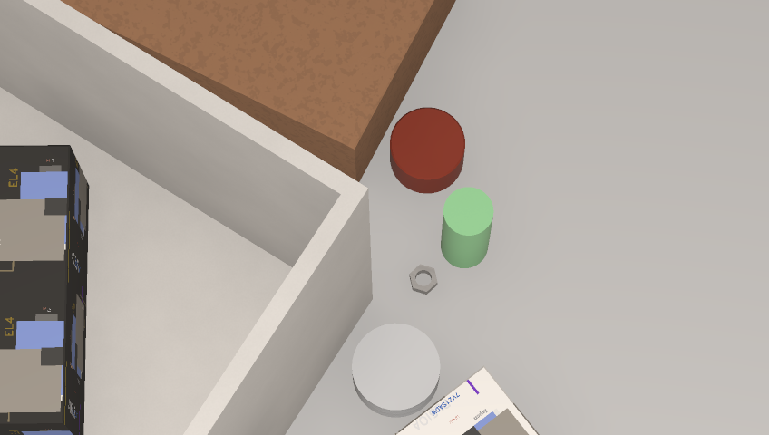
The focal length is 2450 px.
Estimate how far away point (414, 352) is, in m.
1.211
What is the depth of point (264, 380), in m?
1.059
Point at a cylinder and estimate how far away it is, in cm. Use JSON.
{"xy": [395, 370], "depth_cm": 120.8}
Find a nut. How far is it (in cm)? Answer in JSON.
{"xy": [427, 271], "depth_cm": 123.6}
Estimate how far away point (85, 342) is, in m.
1.230
